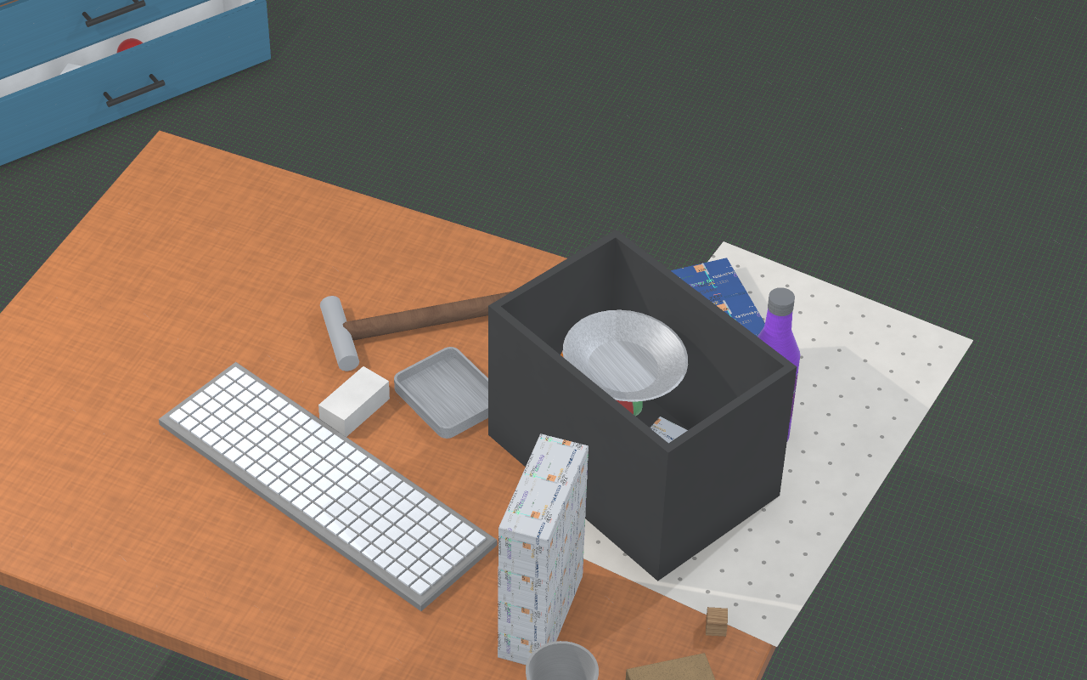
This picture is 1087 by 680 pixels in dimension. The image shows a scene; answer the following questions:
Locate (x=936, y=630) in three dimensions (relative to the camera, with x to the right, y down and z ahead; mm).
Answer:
(582, 429, 3483)

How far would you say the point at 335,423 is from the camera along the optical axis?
285.2cm

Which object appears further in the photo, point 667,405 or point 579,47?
point 579,47

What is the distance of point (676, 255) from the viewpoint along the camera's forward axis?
13.277ft

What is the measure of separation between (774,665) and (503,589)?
994 mm

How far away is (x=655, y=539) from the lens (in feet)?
8.741

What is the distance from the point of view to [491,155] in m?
4.225

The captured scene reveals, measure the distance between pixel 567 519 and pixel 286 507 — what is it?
396mm

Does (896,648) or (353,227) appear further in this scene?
(896,648)

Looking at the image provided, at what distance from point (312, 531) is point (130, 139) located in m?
1.673

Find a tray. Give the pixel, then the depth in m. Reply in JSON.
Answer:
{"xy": [445, 392], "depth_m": 2.908}

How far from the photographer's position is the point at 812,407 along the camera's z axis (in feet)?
9.529

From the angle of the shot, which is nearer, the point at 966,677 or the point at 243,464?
the point at 243,464

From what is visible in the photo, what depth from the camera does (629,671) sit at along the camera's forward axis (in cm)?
257.9

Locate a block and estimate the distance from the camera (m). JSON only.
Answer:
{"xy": [354, 401], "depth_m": 2.856}

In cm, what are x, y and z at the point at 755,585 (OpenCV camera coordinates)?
(24.4, 28.2, 270.5)

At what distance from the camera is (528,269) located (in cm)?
307.2

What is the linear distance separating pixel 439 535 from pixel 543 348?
25.8 cm

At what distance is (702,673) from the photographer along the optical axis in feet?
8.463
